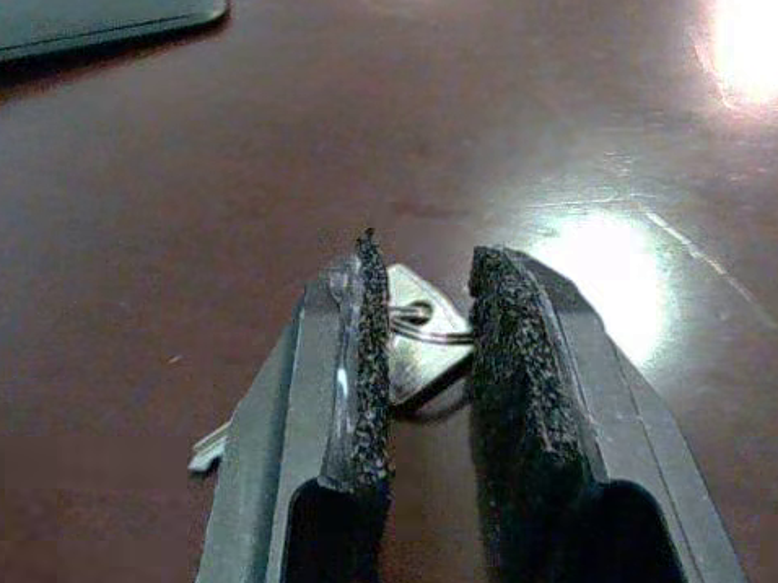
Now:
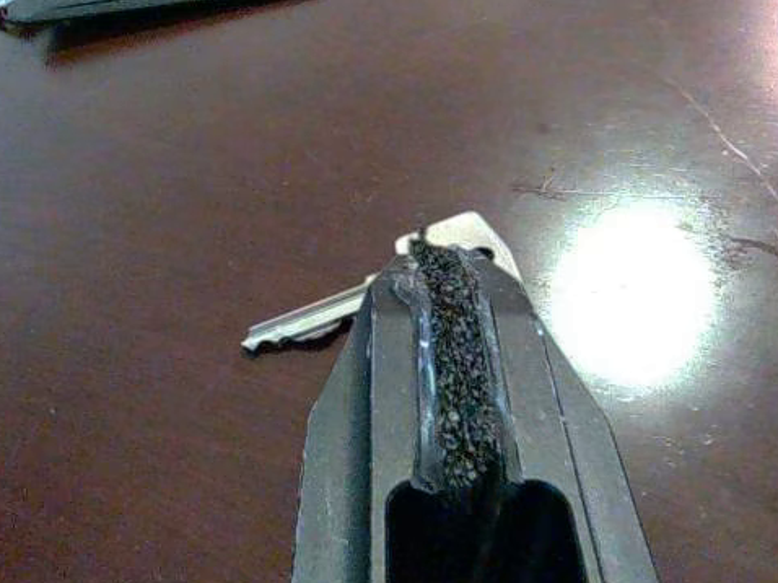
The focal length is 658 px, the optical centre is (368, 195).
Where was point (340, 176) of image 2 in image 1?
[233, 209]
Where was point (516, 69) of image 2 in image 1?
[401, 93]
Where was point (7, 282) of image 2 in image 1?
out of view
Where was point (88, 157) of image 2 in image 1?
out of view
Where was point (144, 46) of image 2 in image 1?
[44, 92]
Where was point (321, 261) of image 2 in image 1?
[212, 294]
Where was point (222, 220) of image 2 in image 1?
[116, 261]
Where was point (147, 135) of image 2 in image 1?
[45, 182]
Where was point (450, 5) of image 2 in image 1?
[340, 36]
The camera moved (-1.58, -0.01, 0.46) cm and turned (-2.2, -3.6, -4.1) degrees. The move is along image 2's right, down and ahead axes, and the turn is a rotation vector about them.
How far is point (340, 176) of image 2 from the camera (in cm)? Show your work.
Match in image 1: (233, 209)
Lens distortion: small
Without the rotation = (233, 209) rotated by (2.2, 3.6, 4.1) degrees = (276, 176)
Disparity in x = 276 - 340 = -64 px
Pixels from centre = 276 - 368 = -92 px
Depth = (focal length · move right - pixels from centre · move ahead) / disparity = (658 · (-1.58) - (-92) · 0.46) / (-64) = (-1039.64 - (-42.32)) / (-64) = -997.32 / (-64) = 15.6 cm
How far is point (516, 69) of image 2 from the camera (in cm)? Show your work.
Match in image 1: (401, 93)
Lens distortion: small
Without the rotation = (401, 93) rotated by (2.2, 3.6, 4.1) degrees = (451, 70)
Disparity in x = 451 - 516 = -65 px
Pixels from centre = 451 - 368 = 83 px
Depth = (focal length · move right - pixels from centre · move ahead) / disparity = (658 · (-1.58) - 83 · 0.46) / (-65) = (-1039.64 - 38.18) / (-65) = -1077.82 / (-65) = 16.6 cm
